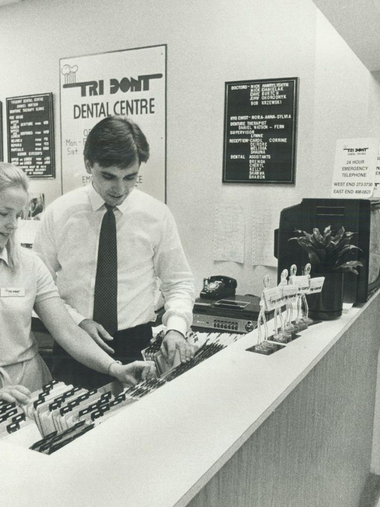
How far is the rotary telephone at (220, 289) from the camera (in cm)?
322.5
